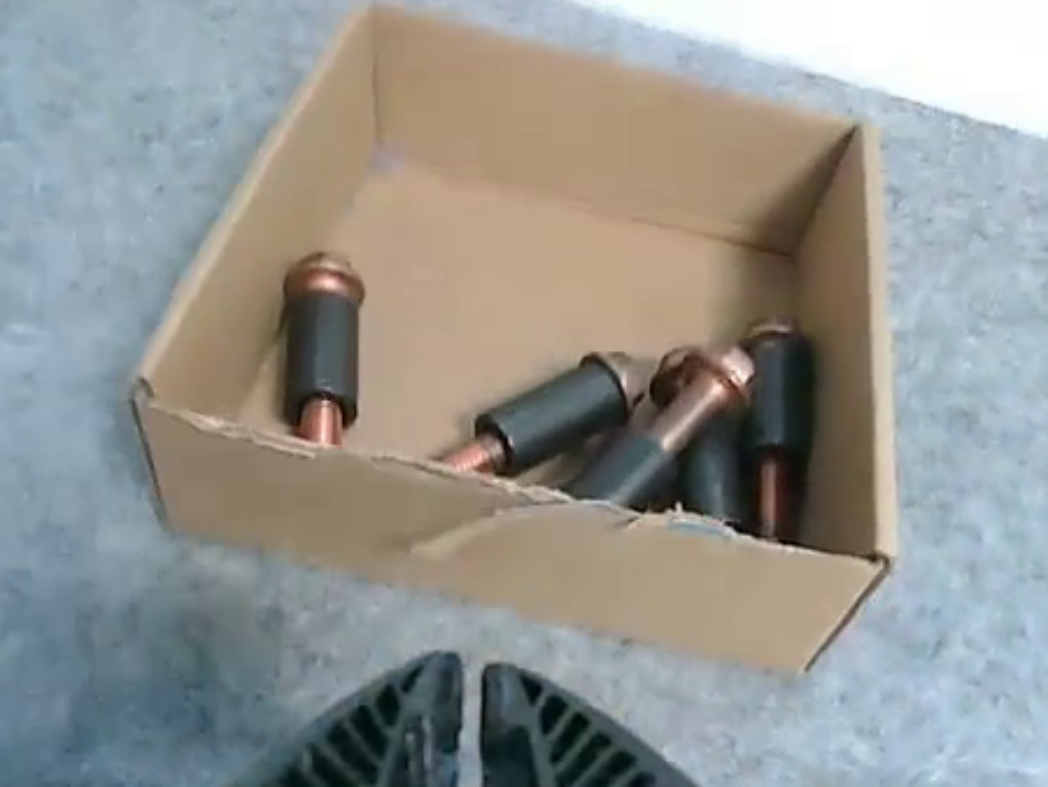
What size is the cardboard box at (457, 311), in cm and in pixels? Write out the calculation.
True size ~ 15.3 cm
Edges: (204, 249), (891, 418)
Size in pixels = sqrt((891 - 204)**2 + (418 - 249)**2) = 707 px
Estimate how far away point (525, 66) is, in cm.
30.5
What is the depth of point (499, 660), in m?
0.24
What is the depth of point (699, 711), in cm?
23.6
